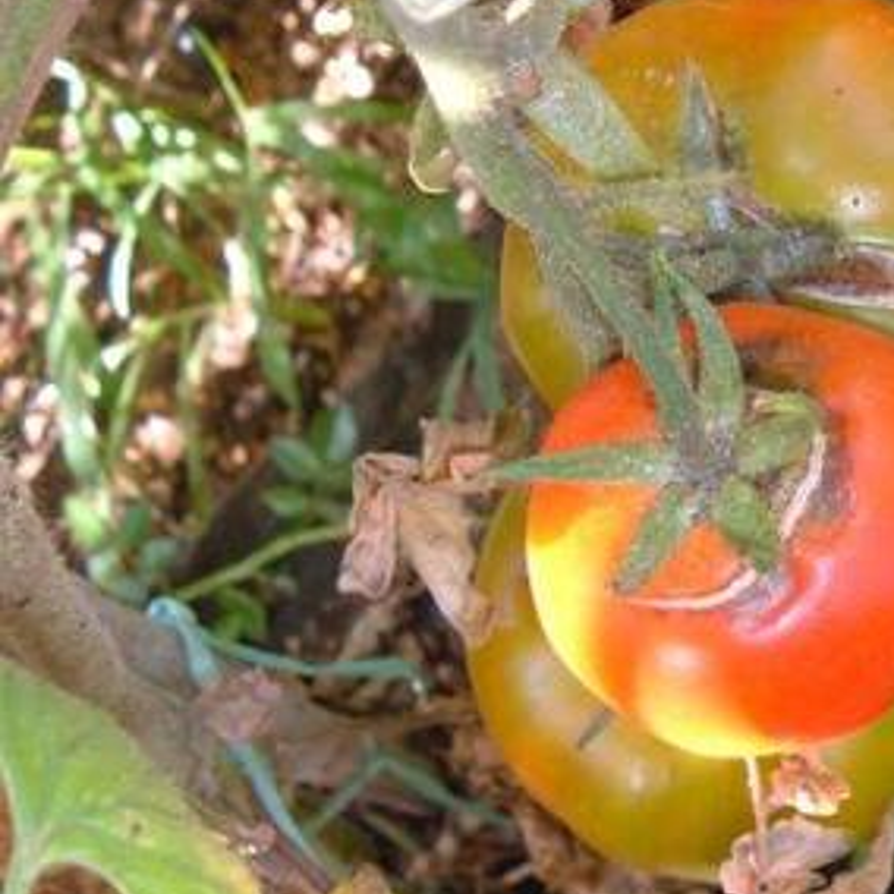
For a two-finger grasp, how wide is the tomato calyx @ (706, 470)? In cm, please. Somewhere near 4.4 cm.
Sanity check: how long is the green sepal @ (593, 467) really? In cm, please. It's about 2.5 cm long.
